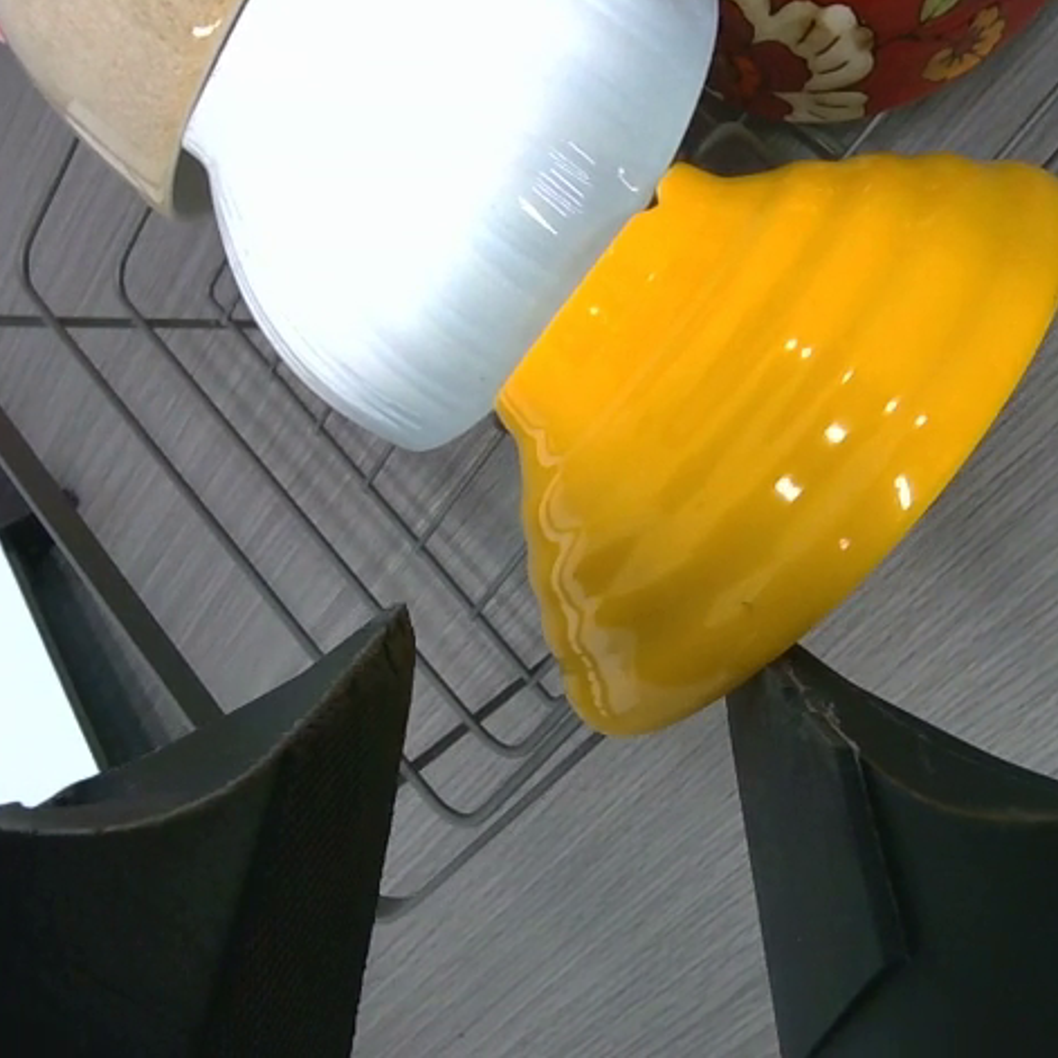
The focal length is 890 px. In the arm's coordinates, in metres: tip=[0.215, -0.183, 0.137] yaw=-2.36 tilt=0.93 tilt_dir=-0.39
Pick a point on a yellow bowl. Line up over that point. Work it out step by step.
Yellow bowl: pixel (791, 349)
Spot straight below the gripper: (577, 631)
Gap right in the picture ≈ 0.040 m
Gap up in the picture ≈ 0.043 m
Picture right, in the arm's axes = (cos(yaw), sin(yaw)) = (cos(-2.36), sin(-2.36)) = (-0.710, -0.704)
Picture up, in the arm's axes = (-sin(yaw), cos(yaw)) = (0.704, -0.710)
Move = gap right × picture right + gap up × picture up = 0.040 × (-0.710, -0.704) + 0.043 × (0.704, -0.710) = (0.002, -0.059) m
Target = tip + move = (0.215, -0.183) + (0.002, -0.059) = (0.217, -0.242) m
Distance to move = √(0.002² + (-0.059)²) = 0.059 m
Lined up before moving (within 0.02 m)? 0.059 ≥ 0.02, so no
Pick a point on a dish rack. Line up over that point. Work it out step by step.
Dish rack: pixel (497, 737)
Spot straight below the gripper: (577, 631)
Gap right in the picture ≈ -0.098 m
Gap up in the picture ≈ -0.065 m
Picture right, in the arm's axes = (cos(yaw), sin(yaw)) = (cos(-2.36), sin(-2.36)) = (-0.710, -0.704)
Picture up, in the arm's axes = (-sin(yaw), cos(yaw)) = (0.704, -0.710)
Move = gap right × picture right + gap up × picture up = -0.098 × (-0.710, -0.704) + (-0.065) × (0.704, -0.710) = (0.024, 0.115) m
Target = tip + move = (0.215, -0.183) + (0.024, 0.115) = (0.239, -0.068) m
Distance to move = √(0.024² + 0.115²) = 0.117 m
Lined up before moving (within 0.02 m)? 0.117 ≥ 0.02, so no
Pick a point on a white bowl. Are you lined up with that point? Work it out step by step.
White bowl: pixel (427, 153)
Spot straight below the gripper: (577, 631)
Gap right in the picture ≈ -0.018 m
Gap up in the picture ≈ 0.077 m
Picture right, in the arm's axes = (cos(yaw), sin(yaw)) = (cos(-2.36), sin(-2.36)) = (-0.710, -0.704)
Picture up, in the arm's axes = (-sin(yaw), cos(yaw)) = (0.704, -0.710)
Move = gap right × picture right + gap up × picture up = -0.018 × (-0.710, -0.704) + 0.077 × (0.704, -0.710) = (0.067, -0.042) m
Target = tip + move = (0.215, -0.183) + (0.067, -0.042) = (0.282, -0.225) m
Distance to move = √(0.067² + (-0.042)²) = 0.079 m
Lined up (within 0.02 m)? 0.079 ≥ 0.02, so no
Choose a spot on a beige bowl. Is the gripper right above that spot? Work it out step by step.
Beige bowl: pixel (117, 52)
Spot straight below the gripper: (577, 631)
Gap right in the picture ≈ -0.079 m
Gap up in the picture ≈ 0.102 m
Picture right, in the arm's axes = (cos(yaw), sin(yaw)) = (cos(-2.36), sin(-2.36)) = (-0.710, -0.704)
Picture up, in the arm's axes = (-sin(yaw), cos(yaw)) = (0.704, -0.710)
Move = gap right × picture right + gap up × picture up = -0.079 × (-0.710, -0.704) + 0.102 × (0.704, -0.710) = (0.128, -0.017) m
Target = tip + move = (0.215, -0.183) + (0.128, -0.017) = (0.343, -0.200) m
Distance to move = √(0.128² + (-0.017)²) = 0.129 m
Lined up (within 0.02 m)? 0.129 ≥ 0.02, so no
